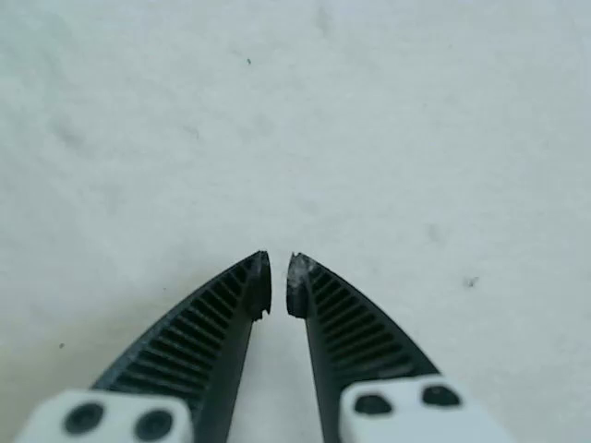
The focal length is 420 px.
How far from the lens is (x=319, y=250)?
14.3 cm

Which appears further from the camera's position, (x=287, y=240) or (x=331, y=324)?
(x=287, y=240)

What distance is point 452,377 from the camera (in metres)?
0.142

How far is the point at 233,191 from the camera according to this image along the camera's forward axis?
14.3cm

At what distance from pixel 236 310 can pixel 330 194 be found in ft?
0.191

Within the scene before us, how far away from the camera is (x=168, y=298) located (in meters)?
0.133

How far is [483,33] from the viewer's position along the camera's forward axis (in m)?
0.169

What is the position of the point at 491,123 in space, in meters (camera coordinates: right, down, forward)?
(0.078, -0.035, 0.162)

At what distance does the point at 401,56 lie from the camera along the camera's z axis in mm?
162

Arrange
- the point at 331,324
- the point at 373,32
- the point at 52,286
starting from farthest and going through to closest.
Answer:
1. the point at 373,32
2. the point at 52,286
3. the point at 331,324

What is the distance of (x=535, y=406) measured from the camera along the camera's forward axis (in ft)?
0.474

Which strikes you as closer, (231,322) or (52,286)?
(231,322)

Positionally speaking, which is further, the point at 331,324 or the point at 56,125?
the point at 56,125

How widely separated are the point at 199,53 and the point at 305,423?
13.0cm

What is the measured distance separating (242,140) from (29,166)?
0.069 metres

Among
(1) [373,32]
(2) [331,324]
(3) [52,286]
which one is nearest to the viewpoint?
(2) [331,324]

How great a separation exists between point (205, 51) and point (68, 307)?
9.7 centimetres

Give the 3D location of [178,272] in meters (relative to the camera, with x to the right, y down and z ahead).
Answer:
(-0.036, 0.019, 0.135)

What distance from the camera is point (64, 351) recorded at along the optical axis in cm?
12.6

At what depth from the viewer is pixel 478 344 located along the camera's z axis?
145 mm

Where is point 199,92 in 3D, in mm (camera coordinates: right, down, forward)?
(-32, -43, 147)

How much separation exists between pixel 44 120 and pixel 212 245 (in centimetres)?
6.9

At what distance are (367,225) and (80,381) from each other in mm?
103
